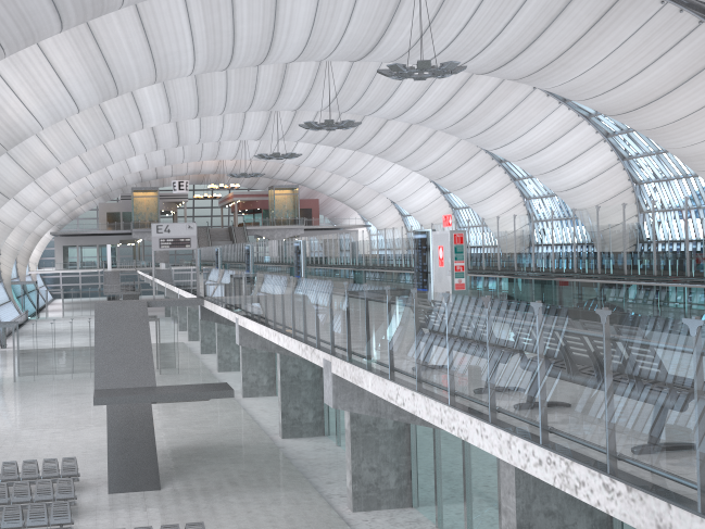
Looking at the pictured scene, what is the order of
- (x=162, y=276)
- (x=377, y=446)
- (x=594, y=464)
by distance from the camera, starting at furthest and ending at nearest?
(x=162, y=276), (x=377, y=446), (x=594, y=464)

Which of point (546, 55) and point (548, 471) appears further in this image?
point (546, 55)

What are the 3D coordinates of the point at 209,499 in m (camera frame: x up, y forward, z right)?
(-6.20, 25.43, -3.80)

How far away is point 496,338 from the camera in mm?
7923

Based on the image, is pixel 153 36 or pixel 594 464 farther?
pixel 153 36

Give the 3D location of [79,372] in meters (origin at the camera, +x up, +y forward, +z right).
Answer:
(-5.76, 50.95, -14.58)

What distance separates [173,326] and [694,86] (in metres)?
30.5

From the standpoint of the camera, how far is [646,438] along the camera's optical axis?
19.0ft

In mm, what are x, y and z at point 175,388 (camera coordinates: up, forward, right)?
(-3317, 25667, -4747)

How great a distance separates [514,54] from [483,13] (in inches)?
175

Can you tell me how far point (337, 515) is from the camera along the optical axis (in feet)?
77.7

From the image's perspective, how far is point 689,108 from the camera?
2083 inches

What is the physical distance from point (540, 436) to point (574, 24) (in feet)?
145

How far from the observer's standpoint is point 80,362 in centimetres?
5096

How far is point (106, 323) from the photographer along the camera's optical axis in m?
29.6

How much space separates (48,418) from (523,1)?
95.4 feet

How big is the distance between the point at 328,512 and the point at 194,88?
143 ft

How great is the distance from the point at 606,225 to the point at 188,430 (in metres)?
21.1

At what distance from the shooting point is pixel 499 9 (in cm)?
4712

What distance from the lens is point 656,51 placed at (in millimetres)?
49752

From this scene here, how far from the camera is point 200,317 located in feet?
109

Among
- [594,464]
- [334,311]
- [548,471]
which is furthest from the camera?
[334,311]

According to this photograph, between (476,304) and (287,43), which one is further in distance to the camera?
(287,43)
